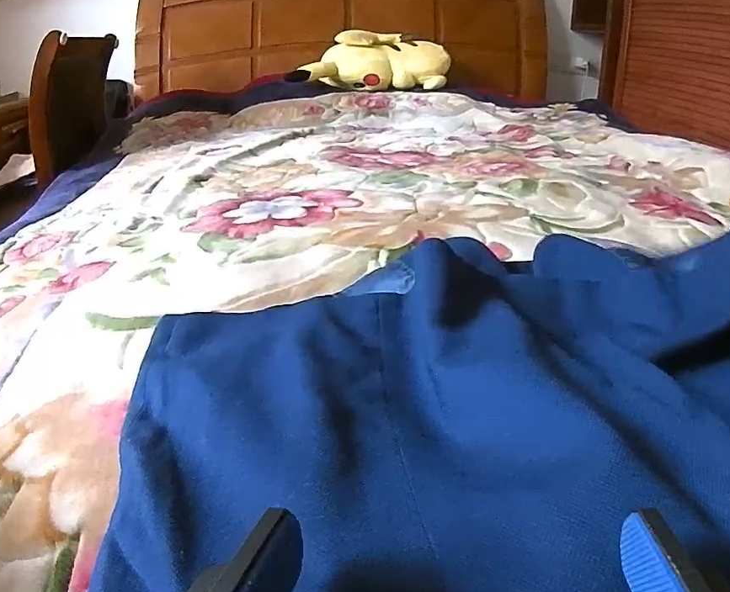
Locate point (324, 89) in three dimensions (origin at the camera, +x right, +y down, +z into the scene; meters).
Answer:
(-0.131, -0.588, 1.403)

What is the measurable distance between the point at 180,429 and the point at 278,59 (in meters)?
1.596

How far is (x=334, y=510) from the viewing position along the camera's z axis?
0.144 m

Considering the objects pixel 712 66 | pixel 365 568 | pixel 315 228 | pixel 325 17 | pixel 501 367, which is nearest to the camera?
pixel 365 568

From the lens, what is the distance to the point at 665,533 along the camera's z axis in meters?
0.085

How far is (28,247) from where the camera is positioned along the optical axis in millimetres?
574

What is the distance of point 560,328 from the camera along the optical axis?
24.5cm

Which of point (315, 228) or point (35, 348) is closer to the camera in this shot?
point (35, 348)

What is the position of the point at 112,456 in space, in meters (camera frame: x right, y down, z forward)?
(-0.132, 0.074, 0.236)

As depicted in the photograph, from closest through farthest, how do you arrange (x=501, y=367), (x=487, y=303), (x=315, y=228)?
(x=501, y=367)
(x=487, y=303)
(x=315, y=228)

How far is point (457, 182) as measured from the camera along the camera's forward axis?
687 millimetres

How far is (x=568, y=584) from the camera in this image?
0.110m

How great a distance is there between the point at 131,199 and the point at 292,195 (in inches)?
10.66

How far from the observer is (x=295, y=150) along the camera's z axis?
0.926 meters

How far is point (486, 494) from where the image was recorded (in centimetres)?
14.5

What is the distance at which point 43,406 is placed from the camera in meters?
0.277

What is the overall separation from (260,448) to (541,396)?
103 mm

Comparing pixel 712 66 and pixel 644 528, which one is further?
pixel 712 66

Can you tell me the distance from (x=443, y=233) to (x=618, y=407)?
0.336 meters

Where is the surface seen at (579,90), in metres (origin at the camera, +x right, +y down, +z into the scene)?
(0.767, -0.818, 1.765)

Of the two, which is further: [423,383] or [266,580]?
[423,383]

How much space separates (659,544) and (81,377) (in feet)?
1.079

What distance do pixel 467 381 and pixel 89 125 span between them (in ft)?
4.249
